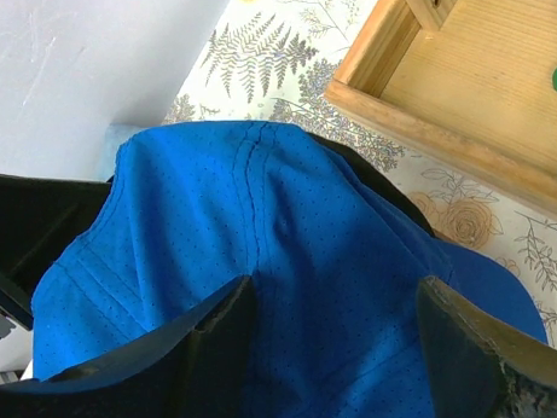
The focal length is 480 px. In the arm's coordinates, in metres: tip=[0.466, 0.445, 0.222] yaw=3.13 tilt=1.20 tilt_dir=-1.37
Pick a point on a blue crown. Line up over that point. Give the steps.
Blue crown: at (309, 248)
Spot straight below the gripper: (335, 287)
Offset right in the image ≈ -0.004 m
Offset up in the image ≈ 0.011 m
Image right, in the arm's axes = (cos(yaw), sin(yaw)) = (cos(3.13), sin(3.13)) = (-1.000, 0.012)
Image up, in the arm's axes = (-sin(yaw), cos(yaw)) = (-0.012, -1.000)
Move = offset right × image right + offset up × image up = -0.004 × (-1.000, 0.012) + 0.011 × (-0.012, -1.000) = (0.004, -0.011) m
Target = tip + move = (0.466, 0.445) + (0.004, -0.011) = (0.470, 0.434) m
Length of the move = √(0.004² + (-0.011)²) = 0.012 m
Lined up already (within 0.02 m)? 0.012 < 0.02, so yes
